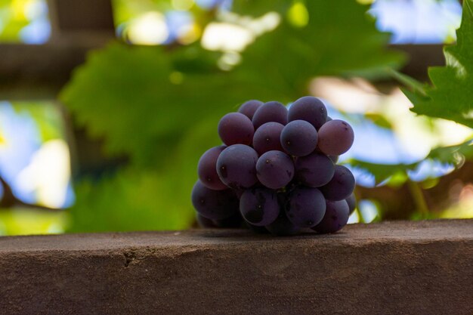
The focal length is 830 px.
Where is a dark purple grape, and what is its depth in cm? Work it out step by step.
Pixel: (214, 202)
Edges: (192, 195), (237, 210)
Apparent span = √((237 − 192)² + (210 − 195)²) = 47 px
True span ≈ 2.2 cm
Distance from the camera = focal length × true span / apparent span = 830 × 2.2 / 47 = 38.9 cm
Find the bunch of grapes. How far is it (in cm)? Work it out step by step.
Pixel: (276, 170)
Edges: (193, 188), (350, 146)
Apparent span = √((350 − 193)² + (188 − 146)²) = 163 px
True span ≈ 7.0 cm
Distance from the camera = focal length × true span / apparent span = 830 × 7.0 / 163 = 35.6 cm
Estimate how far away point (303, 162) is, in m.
0.351
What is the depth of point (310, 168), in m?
0.349
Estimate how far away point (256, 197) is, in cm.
35.1
